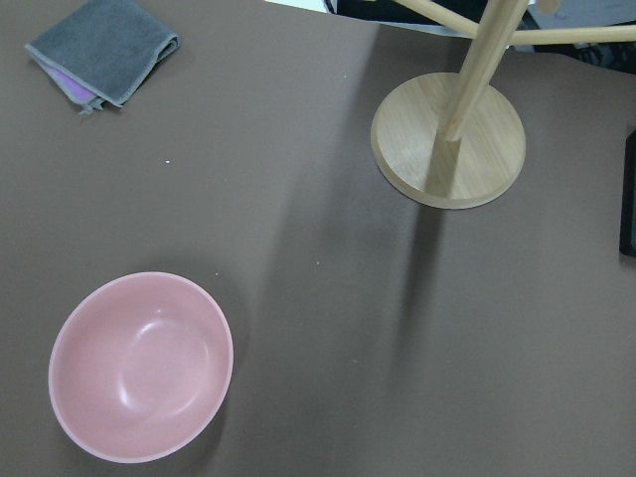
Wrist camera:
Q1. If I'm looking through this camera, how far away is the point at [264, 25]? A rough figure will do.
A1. 52 centimetres

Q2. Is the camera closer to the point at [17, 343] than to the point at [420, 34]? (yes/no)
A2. yes

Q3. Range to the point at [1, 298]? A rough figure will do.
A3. 41 centimetres

